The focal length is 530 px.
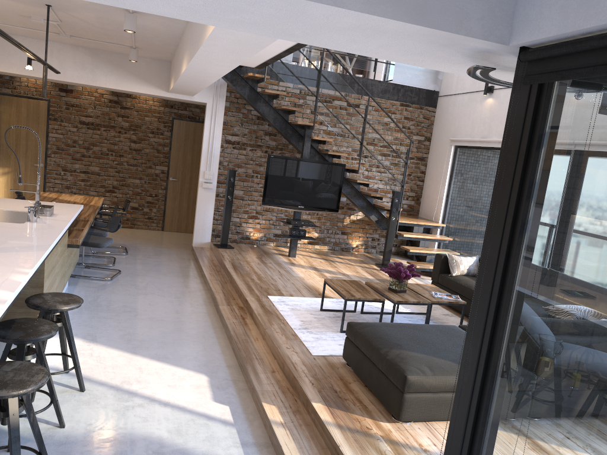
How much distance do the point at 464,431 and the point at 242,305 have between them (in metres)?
3.85

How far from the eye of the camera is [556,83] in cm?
179

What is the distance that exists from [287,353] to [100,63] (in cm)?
551

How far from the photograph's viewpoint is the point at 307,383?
147 inches

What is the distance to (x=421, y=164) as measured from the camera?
9.31m

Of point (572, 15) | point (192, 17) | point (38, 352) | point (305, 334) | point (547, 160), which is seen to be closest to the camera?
point (572, 15)

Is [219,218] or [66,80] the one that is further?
[219,218]

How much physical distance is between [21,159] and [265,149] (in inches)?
169

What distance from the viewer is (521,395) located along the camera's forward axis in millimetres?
1834

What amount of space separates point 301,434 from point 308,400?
0.99 ft

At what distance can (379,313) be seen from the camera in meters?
5.64

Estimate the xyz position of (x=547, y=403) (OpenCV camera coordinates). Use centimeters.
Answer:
(80, 55, 172)

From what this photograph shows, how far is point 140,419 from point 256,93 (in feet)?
18.1

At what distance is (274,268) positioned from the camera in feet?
23.6

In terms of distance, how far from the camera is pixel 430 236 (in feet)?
27.6

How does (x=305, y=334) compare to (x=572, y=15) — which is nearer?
(x=572, y=15)

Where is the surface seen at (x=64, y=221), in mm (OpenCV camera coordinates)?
(-2173, -125, 4786)

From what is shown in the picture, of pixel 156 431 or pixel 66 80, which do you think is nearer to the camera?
pixel 156 431

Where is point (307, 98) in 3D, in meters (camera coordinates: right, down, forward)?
(0.06, -1.97, 7.52)

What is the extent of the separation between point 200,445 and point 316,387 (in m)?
0.90

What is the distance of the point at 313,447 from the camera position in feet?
10.2

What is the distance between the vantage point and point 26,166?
29.8 ft

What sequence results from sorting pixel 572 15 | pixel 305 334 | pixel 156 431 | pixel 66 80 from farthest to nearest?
pixel 66 80
pixel 305 334
pixel 156 431
pixel 572 15
